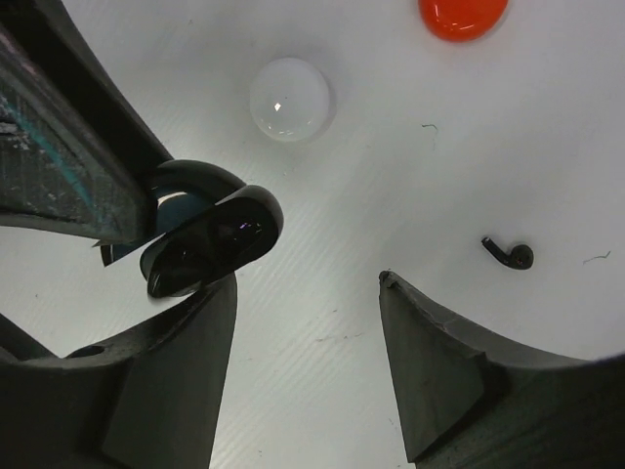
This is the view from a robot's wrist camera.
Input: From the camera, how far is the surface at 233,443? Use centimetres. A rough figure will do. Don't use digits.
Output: Twenty-nine centimetres
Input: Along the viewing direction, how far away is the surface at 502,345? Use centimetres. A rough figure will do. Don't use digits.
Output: Eight centimetres
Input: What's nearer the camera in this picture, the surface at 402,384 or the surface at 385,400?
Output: The surface at 402,384
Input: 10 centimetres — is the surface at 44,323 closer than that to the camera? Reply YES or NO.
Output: NO
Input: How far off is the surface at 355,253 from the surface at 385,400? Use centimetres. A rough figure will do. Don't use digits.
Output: Eleven centimetres
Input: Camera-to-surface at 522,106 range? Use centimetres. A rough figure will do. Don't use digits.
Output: Twenty-three centimetres
